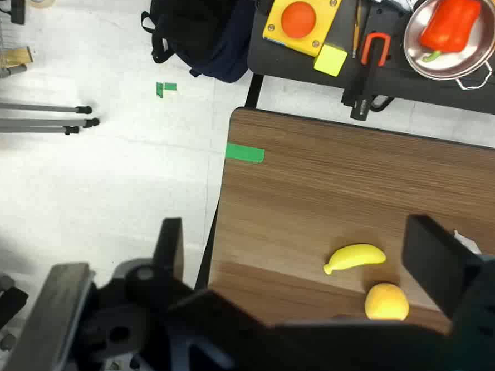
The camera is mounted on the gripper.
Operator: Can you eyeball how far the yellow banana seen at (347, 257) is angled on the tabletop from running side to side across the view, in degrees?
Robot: 21 degrees.
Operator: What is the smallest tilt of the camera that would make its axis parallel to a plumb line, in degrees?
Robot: 26 degrees.
